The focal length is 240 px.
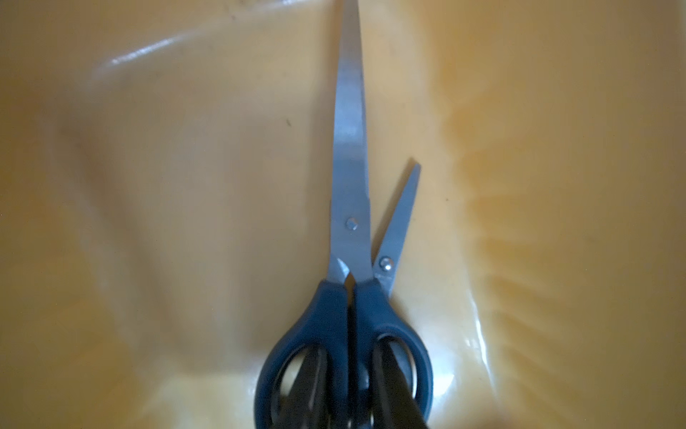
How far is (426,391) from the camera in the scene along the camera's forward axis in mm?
80

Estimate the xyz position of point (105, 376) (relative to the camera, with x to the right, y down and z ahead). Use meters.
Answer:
(-0.087, 0.053, 0.087)

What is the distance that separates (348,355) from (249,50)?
0.353 feet

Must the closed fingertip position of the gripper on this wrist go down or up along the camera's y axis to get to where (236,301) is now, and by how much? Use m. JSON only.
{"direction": "up", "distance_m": 0.021}

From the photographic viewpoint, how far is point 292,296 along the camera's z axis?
3.63 inches

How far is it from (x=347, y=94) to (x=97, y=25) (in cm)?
9.0

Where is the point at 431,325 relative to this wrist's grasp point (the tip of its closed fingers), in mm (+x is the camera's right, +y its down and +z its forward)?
(37, -7, 9)

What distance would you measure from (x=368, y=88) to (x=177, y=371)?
0.124 meters

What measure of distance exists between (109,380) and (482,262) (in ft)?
0.492

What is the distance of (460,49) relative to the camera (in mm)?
91

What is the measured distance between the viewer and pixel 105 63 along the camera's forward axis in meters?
0.082

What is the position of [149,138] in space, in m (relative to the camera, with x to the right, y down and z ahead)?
(-0.070, -0.027, 0.086)

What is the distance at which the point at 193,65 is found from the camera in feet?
0.282

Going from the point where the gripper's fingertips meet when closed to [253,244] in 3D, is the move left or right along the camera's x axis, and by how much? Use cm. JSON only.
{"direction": "left", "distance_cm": 3.5}

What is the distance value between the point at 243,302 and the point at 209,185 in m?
0.043

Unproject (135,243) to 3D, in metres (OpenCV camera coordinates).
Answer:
(-0.076, 0.008, 0.086)

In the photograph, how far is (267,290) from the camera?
0.091 meters

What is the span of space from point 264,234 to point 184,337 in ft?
0.154

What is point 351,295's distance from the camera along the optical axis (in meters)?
0.086

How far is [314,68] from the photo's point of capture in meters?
0.090

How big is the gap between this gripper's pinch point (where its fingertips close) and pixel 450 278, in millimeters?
52

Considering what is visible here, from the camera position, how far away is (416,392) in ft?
0.270
